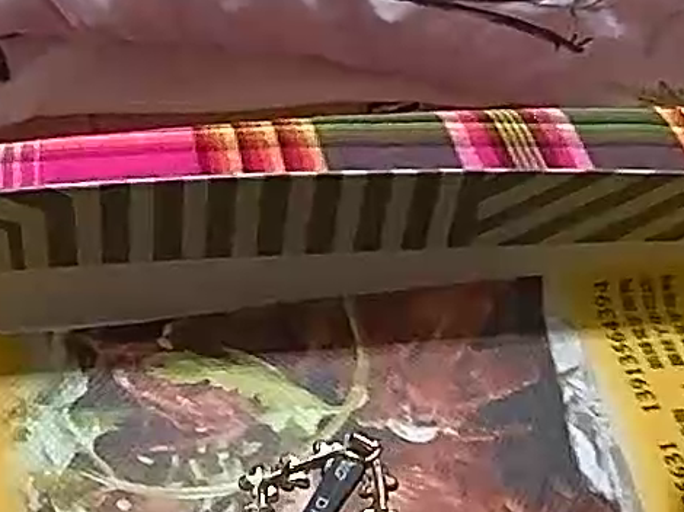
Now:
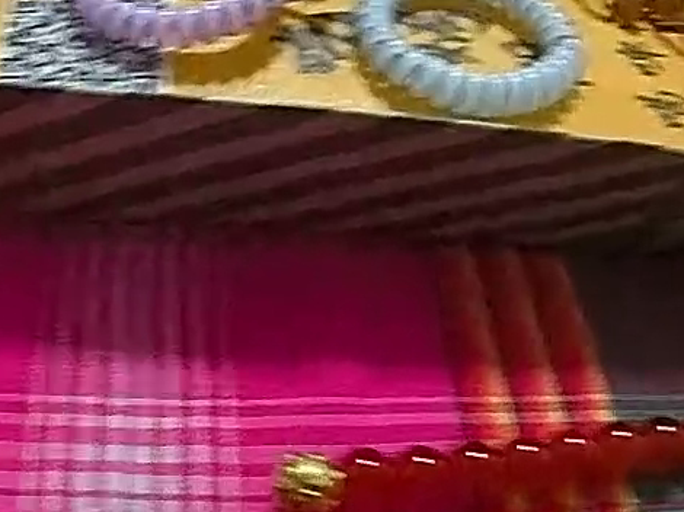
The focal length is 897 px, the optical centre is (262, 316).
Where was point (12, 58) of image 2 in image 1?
out of view
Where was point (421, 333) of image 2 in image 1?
out of view
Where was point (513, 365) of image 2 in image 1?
out of view
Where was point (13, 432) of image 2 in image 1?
out of view
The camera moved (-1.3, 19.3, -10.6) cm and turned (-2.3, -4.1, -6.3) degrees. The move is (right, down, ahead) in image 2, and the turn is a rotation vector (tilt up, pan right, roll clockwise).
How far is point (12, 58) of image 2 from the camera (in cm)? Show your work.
Match in image 1: out of view, so can't triangulate
Estimated depth ≈ 18.6 cm
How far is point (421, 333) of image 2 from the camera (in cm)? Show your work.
Match in image 1: out of view, so can't triangulate
Estimated depth ≈ 16.0 cm
